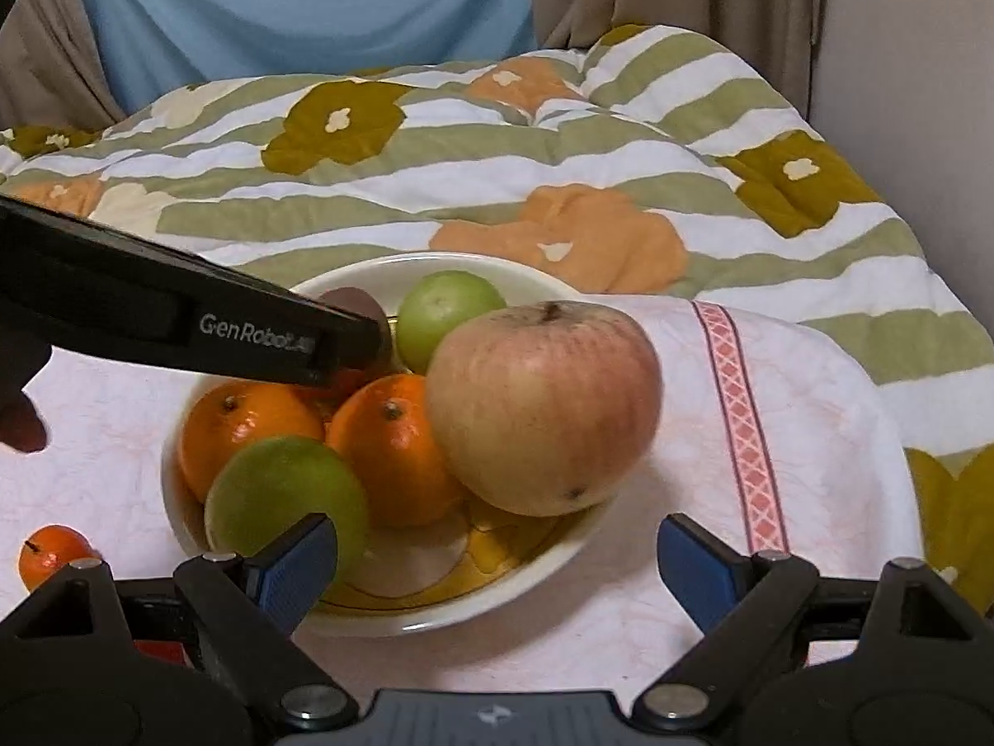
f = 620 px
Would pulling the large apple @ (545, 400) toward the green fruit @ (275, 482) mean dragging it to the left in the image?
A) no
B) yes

B) yes

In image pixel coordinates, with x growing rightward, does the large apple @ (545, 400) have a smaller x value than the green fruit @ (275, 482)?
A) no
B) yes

A) no

